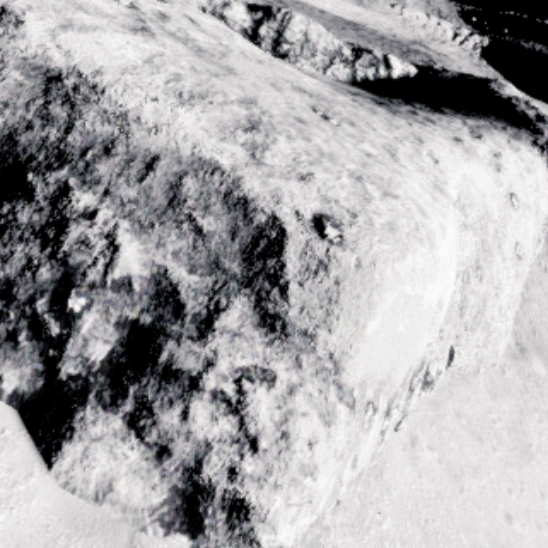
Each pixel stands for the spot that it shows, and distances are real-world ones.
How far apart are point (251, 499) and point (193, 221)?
313 centimetres

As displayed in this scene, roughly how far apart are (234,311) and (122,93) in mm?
3092

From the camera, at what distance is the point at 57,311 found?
20.1 feet

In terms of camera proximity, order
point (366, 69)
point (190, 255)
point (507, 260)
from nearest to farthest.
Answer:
1. point (190, 255)
2. point (507, 260)
3. point (366, 69)

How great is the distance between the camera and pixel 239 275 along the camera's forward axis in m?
6.68

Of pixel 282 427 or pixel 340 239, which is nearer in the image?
pixel 282 427

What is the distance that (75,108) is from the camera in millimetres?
6798

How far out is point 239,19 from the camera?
19849 millimetres

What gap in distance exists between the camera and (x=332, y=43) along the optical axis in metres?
21.0

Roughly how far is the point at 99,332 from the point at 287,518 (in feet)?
9.37

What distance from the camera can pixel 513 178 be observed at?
1529 cm

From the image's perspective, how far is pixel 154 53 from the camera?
7978 mm

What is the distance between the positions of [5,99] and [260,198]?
3109 mm

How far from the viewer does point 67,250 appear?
6316 millimetres

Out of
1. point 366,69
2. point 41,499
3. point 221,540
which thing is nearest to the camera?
point 41,499

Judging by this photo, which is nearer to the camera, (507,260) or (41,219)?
(41,219)

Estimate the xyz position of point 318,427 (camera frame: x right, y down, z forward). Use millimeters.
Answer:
(560, 1742, 6553)

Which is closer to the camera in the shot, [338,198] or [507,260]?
[338,198]

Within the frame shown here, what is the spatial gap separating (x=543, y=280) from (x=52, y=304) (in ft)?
85.7

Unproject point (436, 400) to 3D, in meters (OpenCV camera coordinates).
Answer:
(3.65, 2.77, 12.09)

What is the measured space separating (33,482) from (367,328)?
12.5ft

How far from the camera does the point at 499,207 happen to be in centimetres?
1441

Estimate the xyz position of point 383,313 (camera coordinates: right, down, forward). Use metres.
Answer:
(1.47, 0.50, 7.17)
